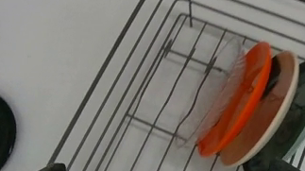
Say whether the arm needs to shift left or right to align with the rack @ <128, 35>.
left
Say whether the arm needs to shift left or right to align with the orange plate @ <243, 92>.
right
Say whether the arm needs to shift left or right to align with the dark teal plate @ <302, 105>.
right
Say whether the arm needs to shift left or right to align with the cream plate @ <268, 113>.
right
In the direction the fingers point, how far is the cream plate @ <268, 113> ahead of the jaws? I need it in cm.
approximately 16.6 centimeters
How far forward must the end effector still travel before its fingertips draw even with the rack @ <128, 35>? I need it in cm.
approximately 37.4 centimeters
